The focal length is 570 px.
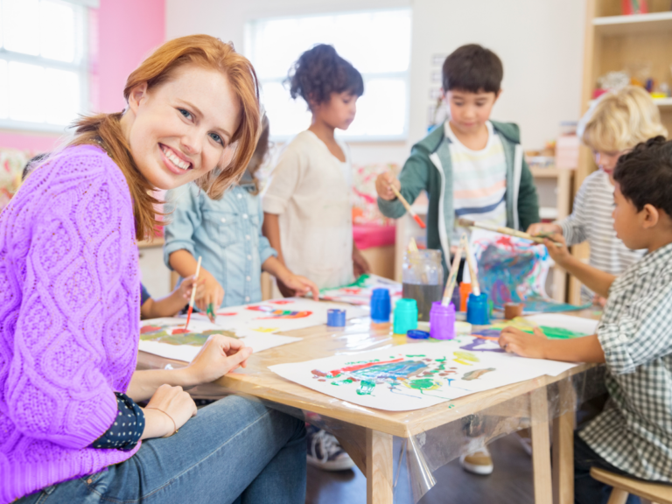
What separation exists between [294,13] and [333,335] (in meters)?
4.45

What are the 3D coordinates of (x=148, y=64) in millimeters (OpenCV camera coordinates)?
(-259, -259, 791)

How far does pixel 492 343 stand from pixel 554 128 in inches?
125

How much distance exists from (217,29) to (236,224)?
433cm

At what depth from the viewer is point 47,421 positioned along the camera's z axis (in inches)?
23.0

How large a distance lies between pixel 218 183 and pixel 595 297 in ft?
3.87

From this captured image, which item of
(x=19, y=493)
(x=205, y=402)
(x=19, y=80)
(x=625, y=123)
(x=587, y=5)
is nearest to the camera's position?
(x=19, y=493)

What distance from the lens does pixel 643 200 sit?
1126mm

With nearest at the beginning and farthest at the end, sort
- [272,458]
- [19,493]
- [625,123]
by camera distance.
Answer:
[19,493] → [272,458] → [625,123]

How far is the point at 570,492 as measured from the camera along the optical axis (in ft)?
3.79

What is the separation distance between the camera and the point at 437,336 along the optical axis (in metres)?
1.13

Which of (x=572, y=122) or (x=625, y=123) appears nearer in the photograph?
(x=625, y=123)

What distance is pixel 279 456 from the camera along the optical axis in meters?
0.94

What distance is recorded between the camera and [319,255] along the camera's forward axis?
189cm

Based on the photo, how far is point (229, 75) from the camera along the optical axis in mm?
835

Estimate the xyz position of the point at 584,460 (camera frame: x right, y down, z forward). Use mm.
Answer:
(502, 421, 1156)

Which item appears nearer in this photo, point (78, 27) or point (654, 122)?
point (654, 122)

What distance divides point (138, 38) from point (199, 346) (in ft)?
16.9

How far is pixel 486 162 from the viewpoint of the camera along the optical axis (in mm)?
1755

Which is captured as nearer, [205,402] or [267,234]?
[205,402]

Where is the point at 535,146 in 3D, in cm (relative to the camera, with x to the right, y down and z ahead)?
(137, -72, 392)

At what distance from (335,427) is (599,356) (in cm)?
52

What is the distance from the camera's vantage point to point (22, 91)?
4.71 metres
